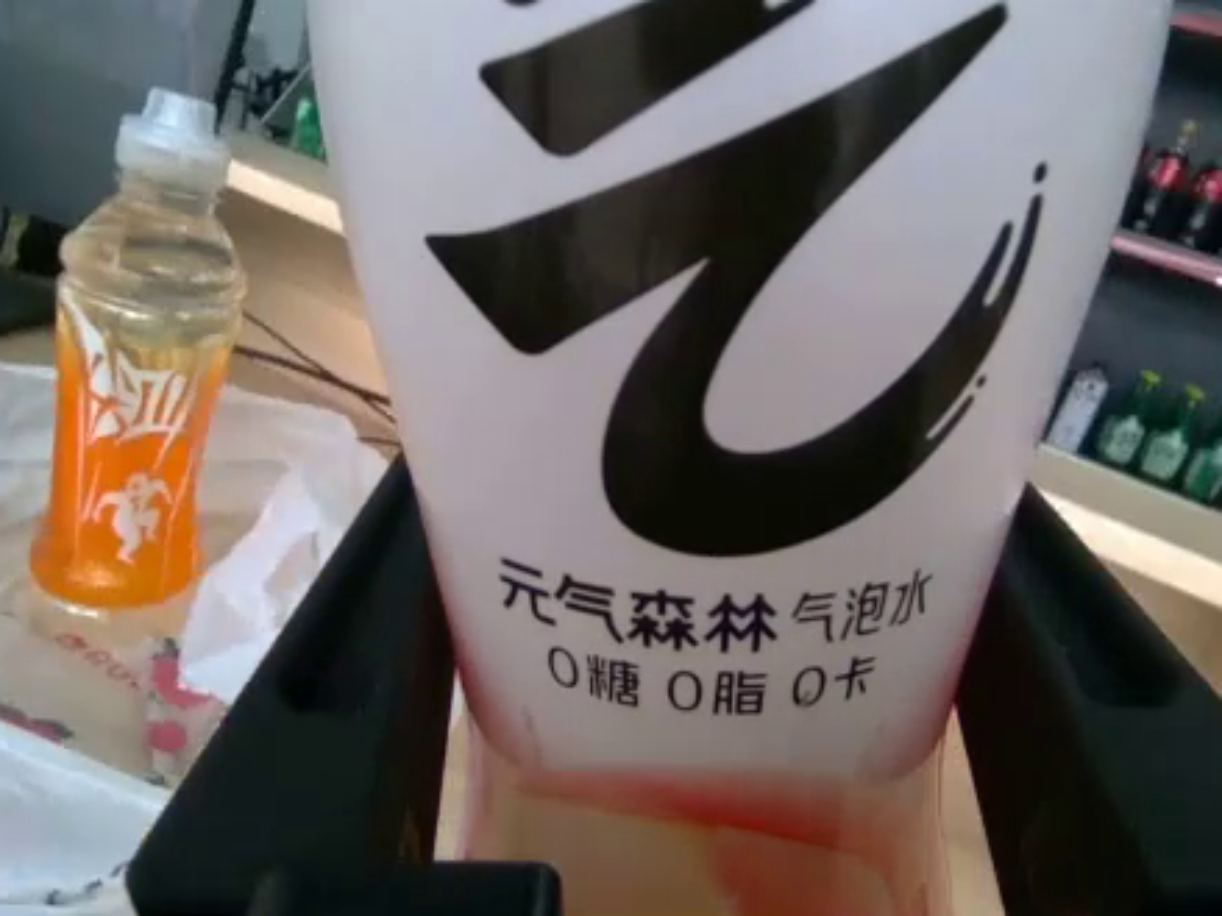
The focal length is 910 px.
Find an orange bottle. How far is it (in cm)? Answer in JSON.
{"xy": [151, 285], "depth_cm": 34.7}
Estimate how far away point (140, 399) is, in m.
0.36
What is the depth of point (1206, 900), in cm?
6.1
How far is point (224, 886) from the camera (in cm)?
6.3
